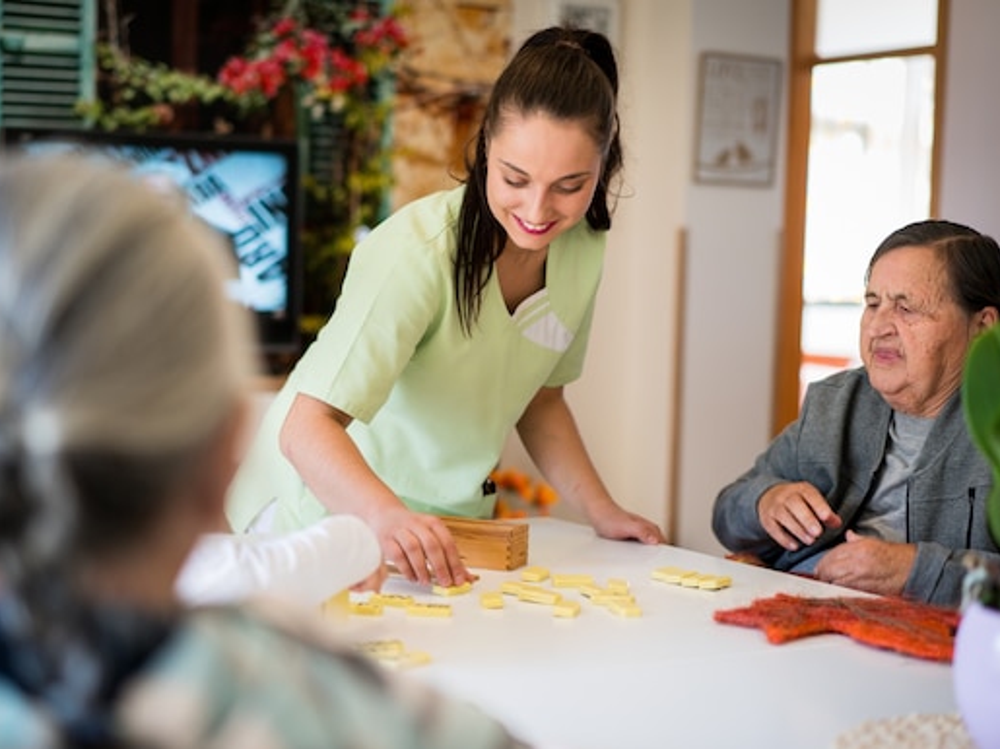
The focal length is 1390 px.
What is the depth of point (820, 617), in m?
1.64
